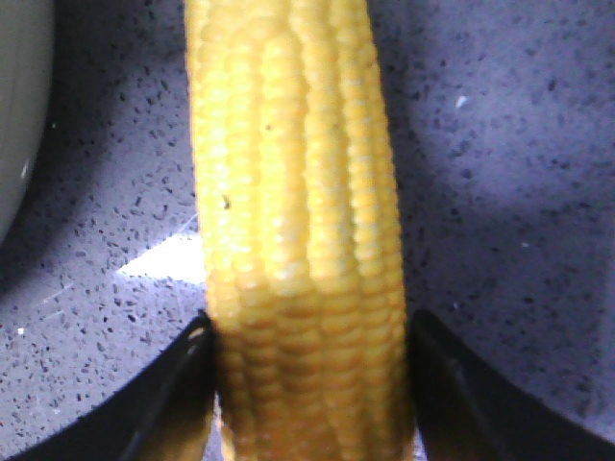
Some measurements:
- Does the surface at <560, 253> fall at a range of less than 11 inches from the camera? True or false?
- True
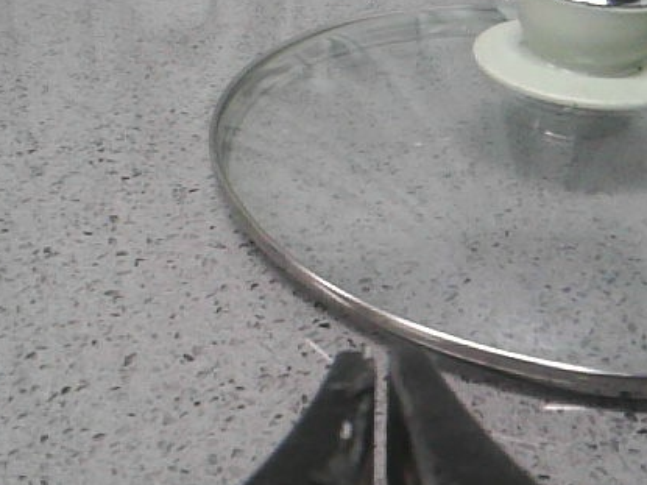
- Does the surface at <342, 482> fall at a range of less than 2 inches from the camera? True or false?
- False
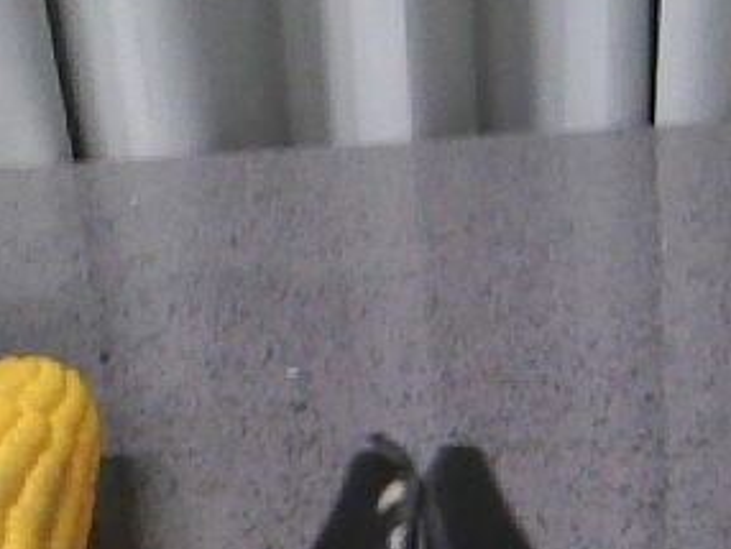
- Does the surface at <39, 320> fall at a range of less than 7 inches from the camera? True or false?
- False
